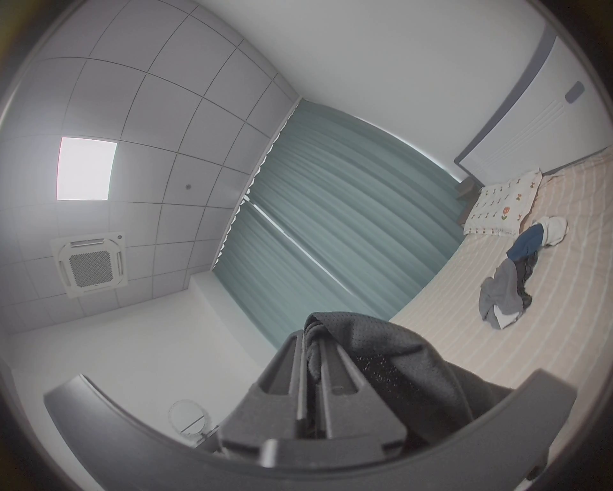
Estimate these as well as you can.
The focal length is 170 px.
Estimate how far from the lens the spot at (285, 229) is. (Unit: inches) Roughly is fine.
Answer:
Close to 86 in.
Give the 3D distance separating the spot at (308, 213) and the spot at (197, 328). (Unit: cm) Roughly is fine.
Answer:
I get 256 cm.
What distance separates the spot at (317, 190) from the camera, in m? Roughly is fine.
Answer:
The camera is 1.94 m from the spot at (317, 190).
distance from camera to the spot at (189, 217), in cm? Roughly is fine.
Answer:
Its depth is about 195 cm.
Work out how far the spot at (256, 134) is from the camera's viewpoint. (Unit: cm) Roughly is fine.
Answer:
The depth is 187 cm.
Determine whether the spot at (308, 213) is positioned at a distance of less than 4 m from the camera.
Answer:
Yes
